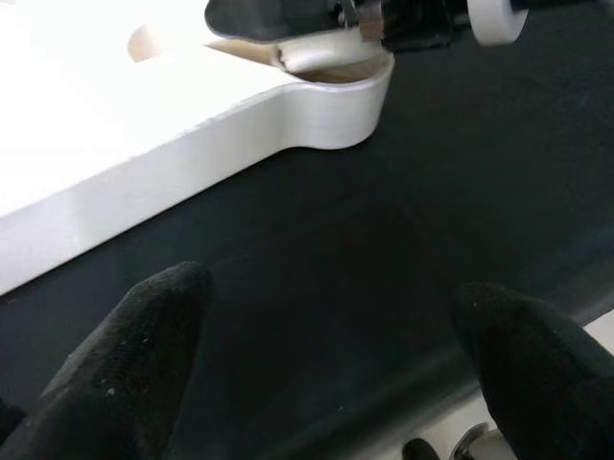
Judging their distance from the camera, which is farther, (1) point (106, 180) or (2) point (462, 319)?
(1) point (106, 180)

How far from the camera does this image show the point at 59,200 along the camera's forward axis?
0.500 ft

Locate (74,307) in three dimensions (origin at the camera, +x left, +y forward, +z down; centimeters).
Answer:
(10.0, 16.7, 3.3)

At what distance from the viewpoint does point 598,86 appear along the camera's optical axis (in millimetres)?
263

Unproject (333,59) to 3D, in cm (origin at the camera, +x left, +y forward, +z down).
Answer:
(-1.2, 18.1, -7.9)

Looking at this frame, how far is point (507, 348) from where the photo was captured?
7.8cm

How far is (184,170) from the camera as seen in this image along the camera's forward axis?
0.591 feet

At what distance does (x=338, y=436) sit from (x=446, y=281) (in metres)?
0.081

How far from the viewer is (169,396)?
0.074m

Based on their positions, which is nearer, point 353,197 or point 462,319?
point 462,319

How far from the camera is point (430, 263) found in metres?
0.182

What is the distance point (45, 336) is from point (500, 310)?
6.65 inches

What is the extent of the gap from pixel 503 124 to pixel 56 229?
0.797 ft

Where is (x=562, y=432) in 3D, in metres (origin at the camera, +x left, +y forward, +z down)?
(-0.042, 0.065, 0.034)

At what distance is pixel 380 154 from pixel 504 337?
15.3cm

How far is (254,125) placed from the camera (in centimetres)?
18.7

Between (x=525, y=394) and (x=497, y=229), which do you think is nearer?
(x=525, y=394)

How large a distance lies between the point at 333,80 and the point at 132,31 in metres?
0.118

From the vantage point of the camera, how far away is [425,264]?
0.182 metres

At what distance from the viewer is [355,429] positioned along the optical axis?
0.147m

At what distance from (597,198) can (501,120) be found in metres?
0.069
